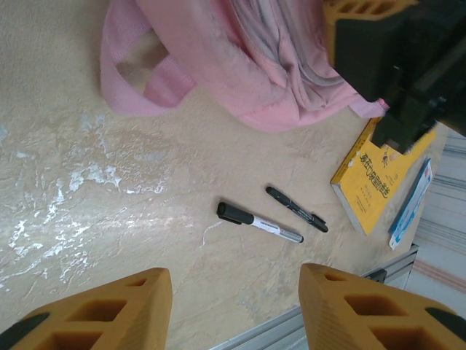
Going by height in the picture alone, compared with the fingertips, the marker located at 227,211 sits higher.
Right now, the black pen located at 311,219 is 26.0 centimetres from the gripper tips.
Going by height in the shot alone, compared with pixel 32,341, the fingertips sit higher.
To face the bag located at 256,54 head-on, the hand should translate 1.4 centimetres to the right and 6.2 centimetres up.
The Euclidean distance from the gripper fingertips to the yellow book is 35.6 centimetres.
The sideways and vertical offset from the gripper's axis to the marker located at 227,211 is 0.4 centimetres to the left and 6.6 centimetres down.
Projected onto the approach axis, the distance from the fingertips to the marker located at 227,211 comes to 13.7 centimetres.
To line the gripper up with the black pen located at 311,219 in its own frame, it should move 9.4 centimetres to the right and 12.4 centimetres down.
